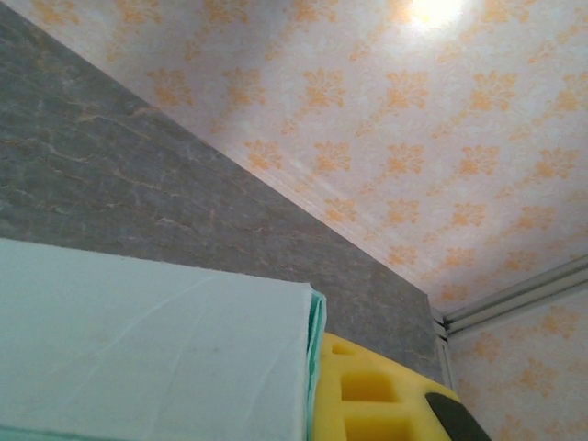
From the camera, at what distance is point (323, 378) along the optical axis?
6.9 cm

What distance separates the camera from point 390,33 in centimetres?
37.5

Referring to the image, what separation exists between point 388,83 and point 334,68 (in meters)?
0.064

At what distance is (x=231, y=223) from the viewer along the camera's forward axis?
1.424 feet

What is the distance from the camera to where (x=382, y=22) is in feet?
1.208

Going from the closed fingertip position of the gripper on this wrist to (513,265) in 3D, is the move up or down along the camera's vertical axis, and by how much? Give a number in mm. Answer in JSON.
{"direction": "down", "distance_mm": 43}

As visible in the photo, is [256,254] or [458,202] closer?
[256,254]

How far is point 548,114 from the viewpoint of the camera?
1.358ft

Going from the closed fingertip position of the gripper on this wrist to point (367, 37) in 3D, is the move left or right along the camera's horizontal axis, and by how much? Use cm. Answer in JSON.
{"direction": "right", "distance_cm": 7.4}

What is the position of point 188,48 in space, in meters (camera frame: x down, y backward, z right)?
(-0.192, -0.405, -0.124)

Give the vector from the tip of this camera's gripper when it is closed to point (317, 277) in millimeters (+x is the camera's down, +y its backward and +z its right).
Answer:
(46, -389, 26)

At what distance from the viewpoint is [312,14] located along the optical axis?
0.370 metres

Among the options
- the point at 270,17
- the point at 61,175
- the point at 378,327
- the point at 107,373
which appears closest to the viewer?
the point at 107,373

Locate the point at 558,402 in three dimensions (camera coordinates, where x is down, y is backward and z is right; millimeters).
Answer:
(263, -505, 370)

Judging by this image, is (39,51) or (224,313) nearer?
(224,313)

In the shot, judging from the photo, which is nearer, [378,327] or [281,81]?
[281,81]

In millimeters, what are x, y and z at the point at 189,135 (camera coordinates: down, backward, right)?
(-108, -471, -142)

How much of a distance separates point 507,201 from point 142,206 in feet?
1.565

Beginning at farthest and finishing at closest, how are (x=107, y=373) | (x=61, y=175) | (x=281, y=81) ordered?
(x=281, y=81) > (x=61, y=175) > (x=107, y=373)

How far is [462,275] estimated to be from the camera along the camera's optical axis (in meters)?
0.619

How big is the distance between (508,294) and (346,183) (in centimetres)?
36.8

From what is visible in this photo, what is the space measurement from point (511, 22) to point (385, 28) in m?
0.123

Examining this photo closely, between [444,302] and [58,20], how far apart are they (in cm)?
72.0

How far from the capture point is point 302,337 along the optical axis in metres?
0.068

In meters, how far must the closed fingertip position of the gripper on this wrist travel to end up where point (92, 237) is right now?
0.287

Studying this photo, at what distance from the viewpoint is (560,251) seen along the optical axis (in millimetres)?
558
